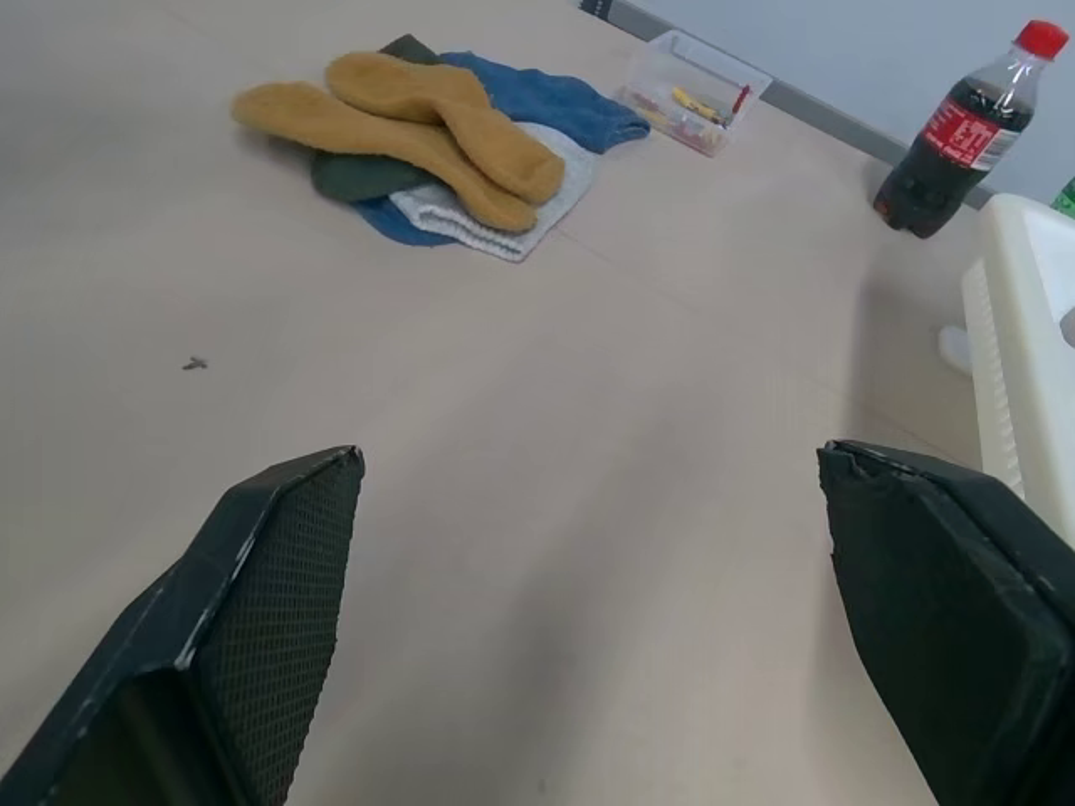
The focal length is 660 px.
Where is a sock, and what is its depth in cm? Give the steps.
Pixel: (378, 84)
Edges: (348, 54), (563, 172)
Apparent size = sqrt((563 - 348)**2 + (172 - 54)**2) = 245 px
Actual size ~ 15.0 cm
Distance from the camera = focal length * actual size / apparent size = 660 * 15.0 / 245 = 40.4 cm
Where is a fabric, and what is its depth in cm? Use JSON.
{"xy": [430, 209], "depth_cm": 33.8}
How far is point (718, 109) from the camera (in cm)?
55.7
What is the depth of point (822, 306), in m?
0.42
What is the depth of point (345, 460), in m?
0.10
